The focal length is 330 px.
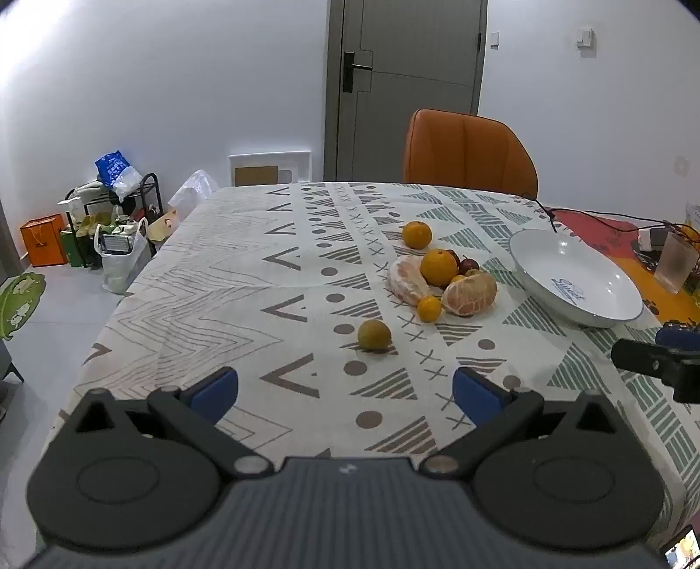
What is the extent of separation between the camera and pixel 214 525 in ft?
0.13

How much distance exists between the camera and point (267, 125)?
1554mm

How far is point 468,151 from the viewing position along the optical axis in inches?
34.45

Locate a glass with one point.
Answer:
(676, 267)

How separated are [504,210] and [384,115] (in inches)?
51.88

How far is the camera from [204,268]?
13.88 inches

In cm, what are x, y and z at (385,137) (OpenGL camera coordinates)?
(21.8, 86.5, -167.2)

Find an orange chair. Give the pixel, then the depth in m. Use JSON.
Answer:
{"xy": [468, 151], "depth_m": 0.876}

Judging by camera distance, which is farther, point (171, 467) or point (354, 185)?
point (354, 185)

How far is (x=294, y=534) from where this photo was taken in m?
0.04

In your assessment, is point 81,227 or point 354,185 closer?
point 354,185

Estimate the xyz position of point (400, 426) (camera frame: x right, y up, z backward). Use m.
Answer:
(0.037, -0.093, -0.210)

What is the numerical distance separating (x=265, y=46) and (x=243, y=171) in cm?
71.3

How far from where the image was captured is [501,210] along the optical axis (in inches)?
22.06

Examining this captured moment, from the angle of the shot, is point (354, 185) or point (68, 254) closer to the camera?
point (354, 185)

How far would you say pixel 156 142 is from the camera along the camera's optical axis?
4.852ft

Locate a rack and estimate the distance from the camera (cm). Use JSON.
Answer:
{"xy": [110, 219], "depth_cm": 151.7}

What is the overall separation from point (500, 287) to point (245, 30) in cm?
174.1

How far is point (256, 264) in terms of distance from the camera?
0.36 meters

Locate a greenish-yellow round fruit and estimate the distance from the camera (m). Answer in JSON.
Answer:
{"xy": [374, 335], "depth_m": 0.262}

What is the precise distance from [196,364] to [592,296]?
1.523 ft

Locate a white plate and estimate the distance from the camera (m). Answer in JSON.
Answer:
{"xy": [613, 280], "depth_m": 0.346}
